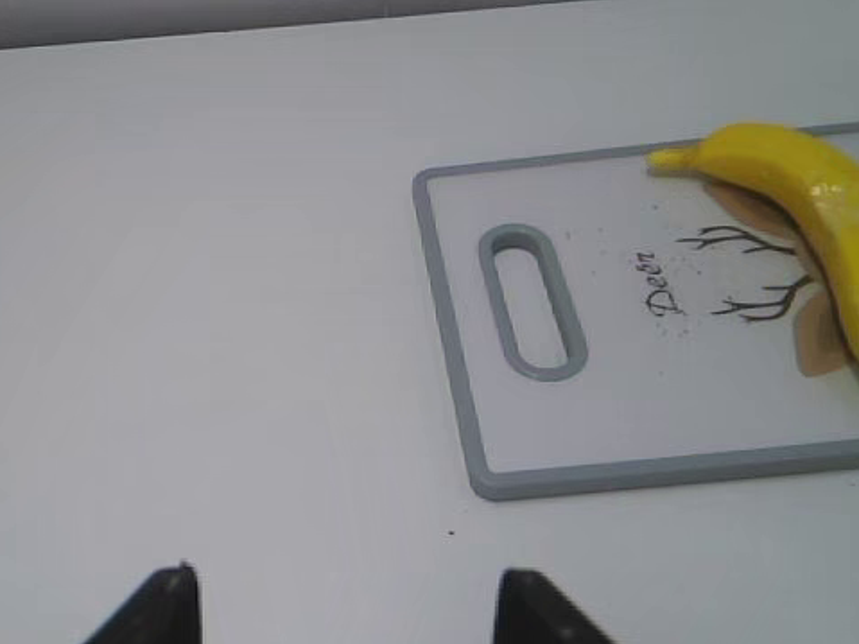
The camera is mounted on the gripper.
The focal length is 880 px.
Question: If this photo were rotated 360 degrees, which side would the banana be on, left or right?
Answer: right

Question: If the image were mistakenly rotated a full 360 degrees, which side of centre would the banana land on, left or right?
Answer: right

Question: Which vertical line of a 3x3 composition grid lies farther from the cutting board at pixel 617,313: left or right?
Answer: left

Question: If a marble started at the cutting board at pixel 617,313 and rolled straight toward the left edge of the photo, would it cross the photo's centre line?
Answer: yes

